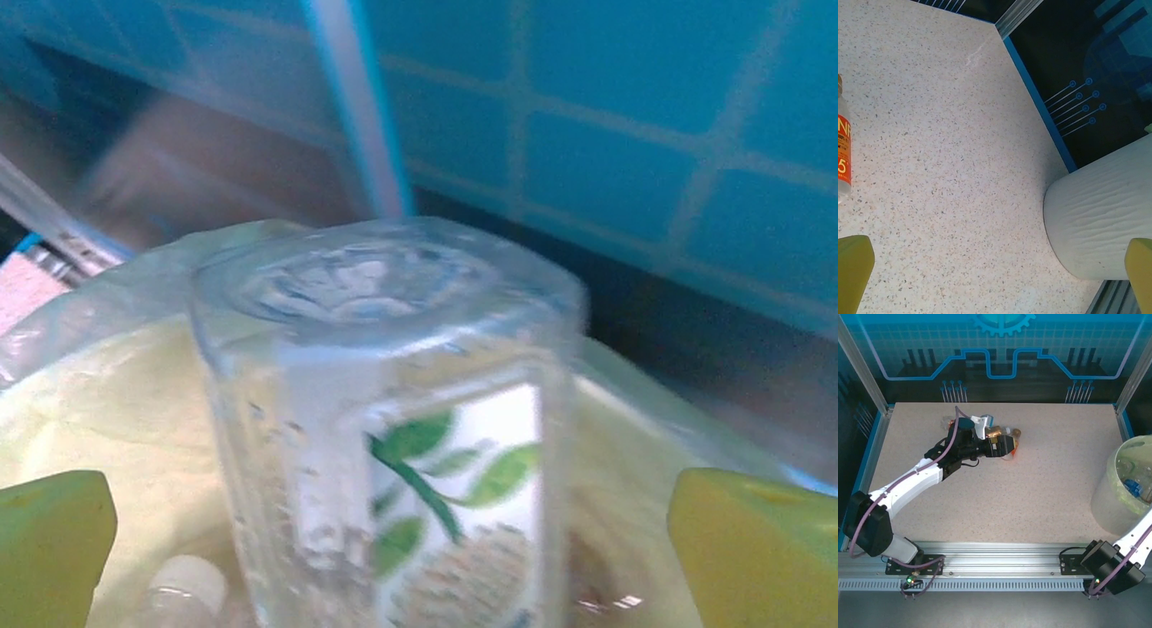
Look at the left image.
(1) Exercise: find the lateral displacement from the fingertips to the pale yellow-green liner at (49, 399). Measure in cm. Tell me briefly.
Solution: Laterally, the pale yellow-green liner at (49, 399) lies away from the gripper tips by 8.6cm left.
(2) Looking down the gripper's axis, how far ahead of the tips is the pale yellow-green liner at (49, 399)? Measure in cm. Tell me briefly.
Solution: The approach-axis offset between the TCP and the pale yellow-green liner at (49, 399) is 4.7cm.
